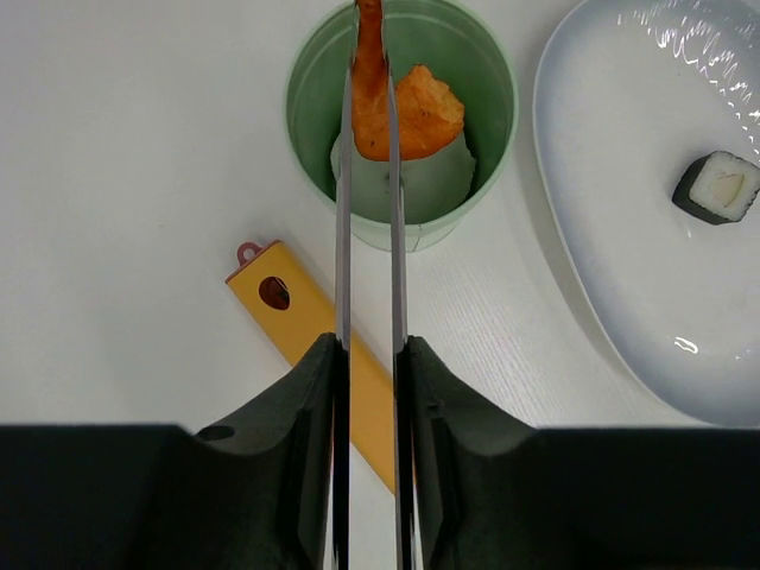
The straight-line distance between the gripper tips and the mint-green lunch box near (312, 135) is 5.3 inches.
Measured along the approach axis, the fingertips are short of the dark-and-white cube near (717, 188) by 7.0 inches.
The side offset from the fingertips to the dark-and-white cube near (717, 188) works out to 9.1 inches right.
